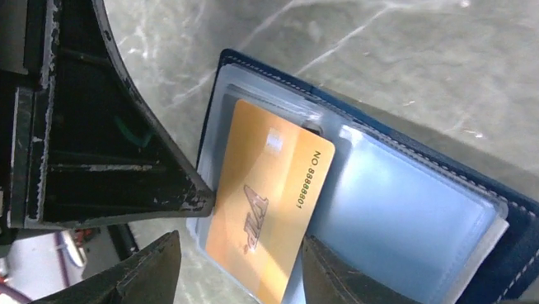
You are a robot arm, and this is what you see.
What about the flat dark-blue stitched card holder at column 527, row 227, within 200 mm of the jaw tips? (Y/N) Y.
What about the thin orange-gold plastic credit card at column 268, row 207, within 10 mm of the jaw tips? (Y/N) N.
